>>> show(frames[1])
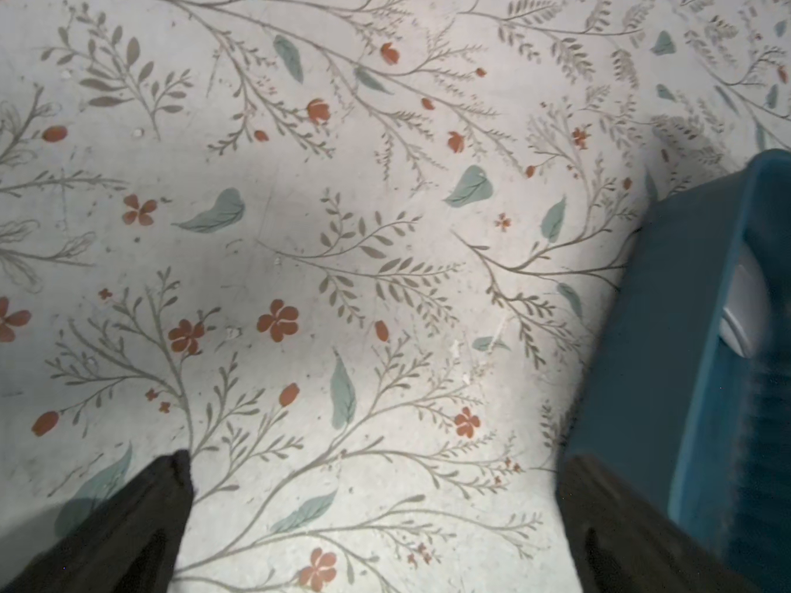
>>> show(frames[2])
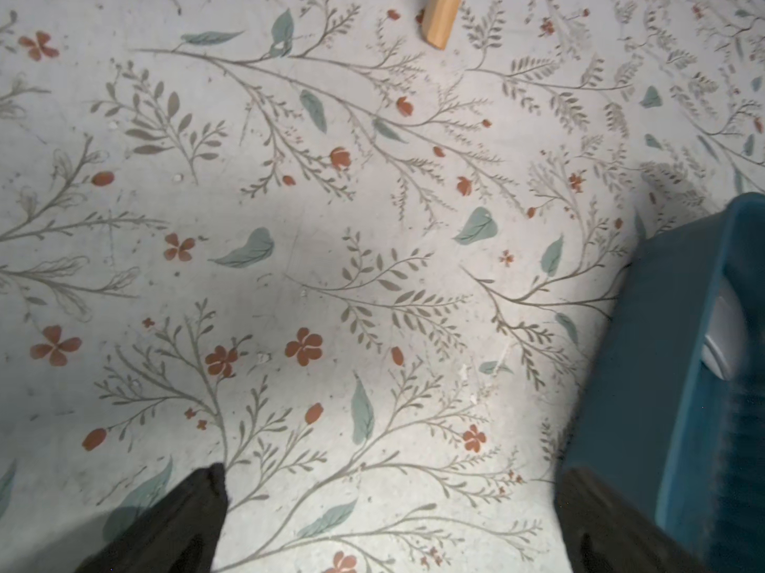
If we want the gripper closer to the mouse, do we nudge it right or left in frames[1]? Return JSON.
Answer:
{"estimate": "right"}
